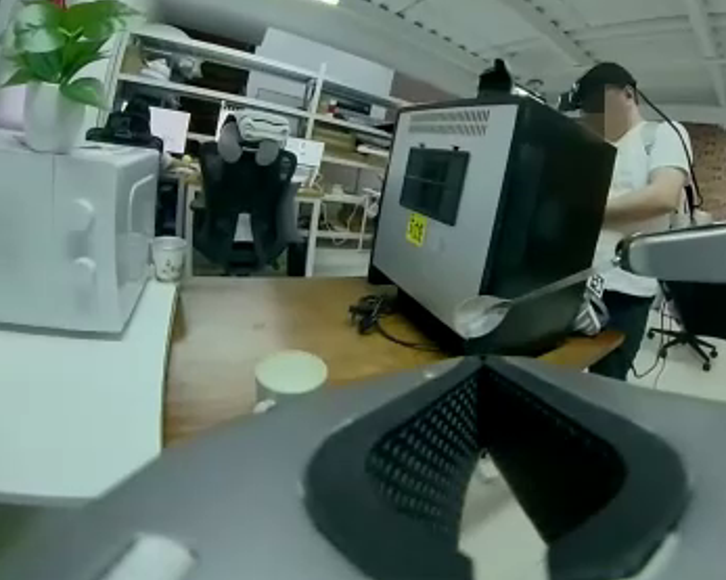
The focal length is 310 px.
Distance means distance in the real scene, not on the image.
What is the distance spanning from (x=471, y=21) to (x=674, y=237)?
3.835m

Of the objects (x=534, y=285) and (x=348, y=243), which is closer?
(x=534, y=285)

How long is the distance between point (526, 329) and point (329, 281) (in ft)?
1.747

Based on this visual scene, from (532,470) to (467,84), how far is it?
196.55 inches

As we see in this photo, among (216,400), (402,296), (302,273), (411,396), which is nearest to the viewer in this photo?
(411,396)

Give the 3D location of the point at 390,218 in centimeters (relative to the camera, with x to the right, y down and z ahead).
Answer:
(5.9, -16.5, 73.5)

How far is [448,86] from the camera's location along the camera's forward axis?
3796mm

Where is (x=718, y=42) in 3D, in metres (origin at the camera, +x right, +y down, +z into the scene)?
(2.991, -2.064, 1.020)

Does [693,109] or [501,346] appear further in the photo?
[693,109]

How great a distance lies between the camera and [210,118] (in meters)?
3.322

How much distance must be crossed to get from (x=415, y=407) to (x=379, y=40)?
4.502 m

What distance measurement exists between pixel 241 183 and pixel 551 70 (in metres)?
3.945

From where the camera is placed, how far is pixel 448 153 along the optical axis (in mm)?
527

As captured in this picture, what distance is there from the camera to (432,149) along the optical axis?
0.575 meters

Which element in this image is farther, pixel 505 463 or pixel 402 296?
pixel 402 296

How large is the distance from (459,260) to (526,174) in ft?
0.604

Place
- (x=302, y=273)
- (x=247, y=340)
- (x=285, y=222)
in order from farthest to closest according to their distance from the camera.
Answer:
1. (x=302, y=273)
2. (x=285, y=222)
3. (x=247, y=340)

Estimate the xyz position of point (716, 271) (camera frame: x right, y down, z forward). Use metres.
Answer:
(0.197, 0.003, 0.110)

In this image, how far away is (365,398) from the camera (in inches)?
3.54

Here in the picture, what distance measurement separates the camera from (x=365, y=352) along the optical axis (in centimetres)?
61.5

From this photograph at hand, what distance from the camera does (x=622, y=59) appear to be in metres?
2.040

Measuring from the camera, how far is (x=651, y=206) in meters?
0.606

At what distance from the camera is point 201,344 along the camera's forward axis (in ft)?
1.860
